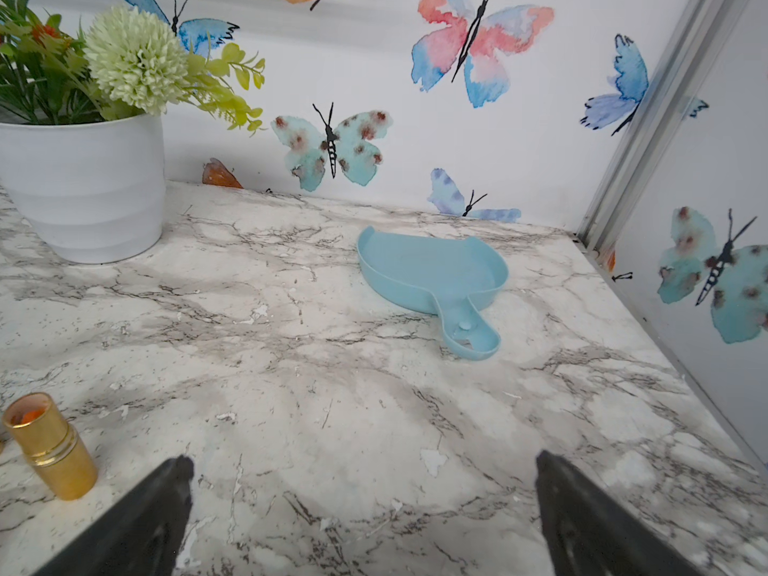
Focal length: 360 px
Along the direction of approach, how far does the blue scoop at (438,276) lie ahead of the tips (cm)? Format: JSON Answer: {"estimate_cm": 23.6}
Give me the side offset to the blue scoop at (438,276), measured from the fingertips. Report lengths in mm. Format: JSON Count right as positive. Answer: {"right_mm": 77}
